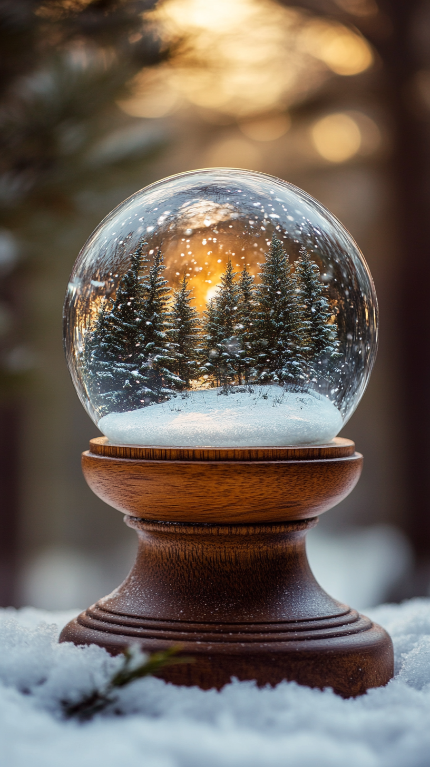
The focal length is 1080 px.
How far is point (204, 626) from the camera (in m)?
0.33
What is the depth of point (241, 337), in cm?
33.7
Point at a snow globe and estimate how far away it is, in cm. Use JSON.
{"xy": [226, 425], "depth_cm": 34.2}
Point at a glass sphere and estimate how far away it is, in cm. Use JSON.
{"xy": [220, 315], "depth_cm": 33.7}
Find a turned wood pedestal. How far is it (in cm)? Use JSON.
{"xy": [233, 566], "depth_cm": 34.1}
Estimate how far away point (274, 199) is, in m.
0.36
